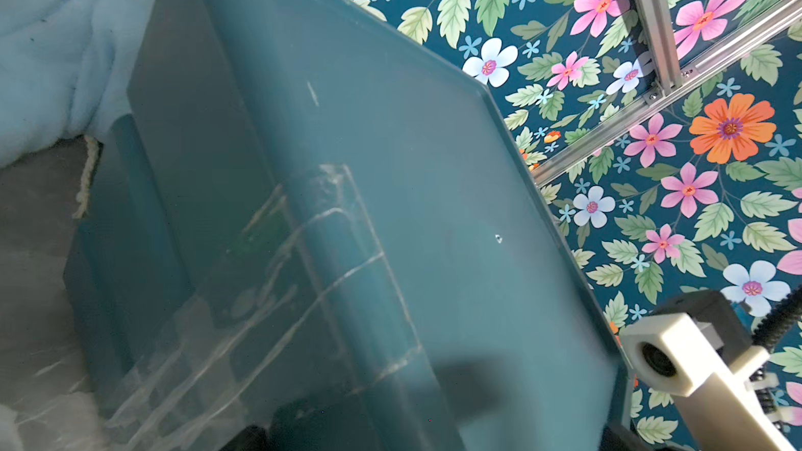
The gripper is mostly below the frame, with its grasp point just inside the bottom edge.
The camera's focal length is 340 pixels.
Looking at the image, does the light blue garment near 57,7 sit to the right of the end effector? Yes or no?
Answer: No
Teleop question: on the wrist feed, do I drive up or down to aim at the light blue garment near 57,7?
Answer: Up
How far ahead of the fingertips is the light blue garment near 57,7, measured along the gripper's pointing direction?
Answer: 163 millimeters
